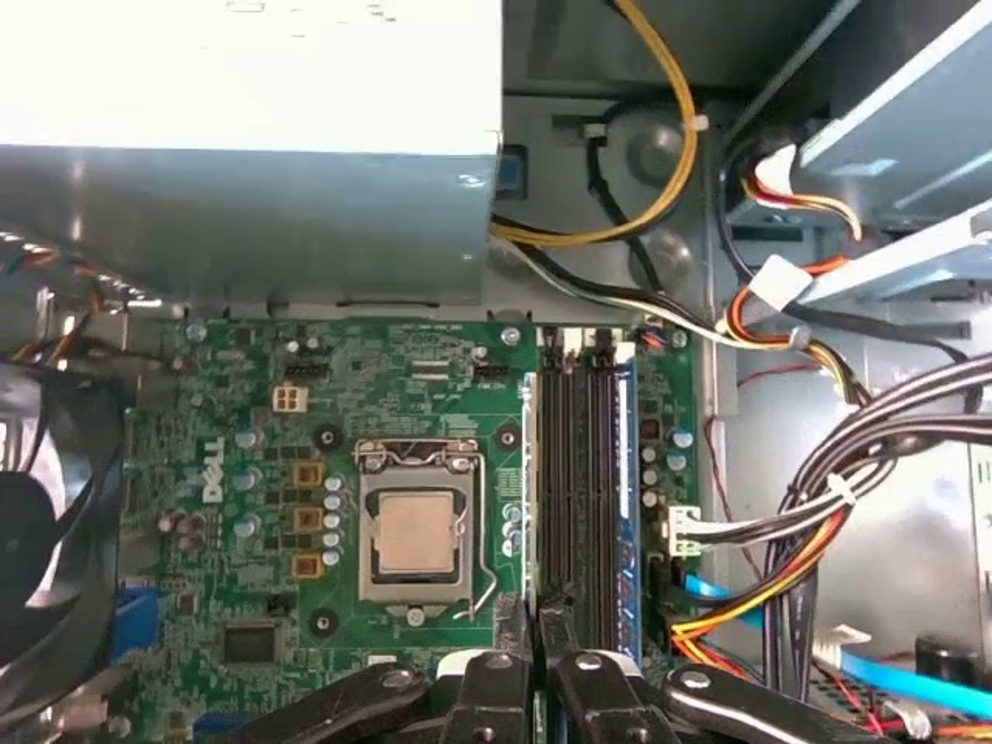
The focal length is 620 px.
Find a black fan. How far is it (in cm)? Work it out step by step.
Pixel: (59, 417)
Edge pixels: (61, 372), (61, 696)
Apparent size = 696 − 372 = 324 px
Real size ≈ 9.2 cm
Depth = focal length × real size ÷ apparent size = 620 × 9.2 ÷ 324 = 17.6 cm
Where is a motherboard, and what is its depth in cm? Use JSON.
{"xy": [332, 476], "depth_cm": 25.0}
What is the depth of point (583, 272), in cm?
28.0
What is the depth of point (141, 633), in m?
0.24
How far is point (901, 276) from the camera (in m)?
0.17
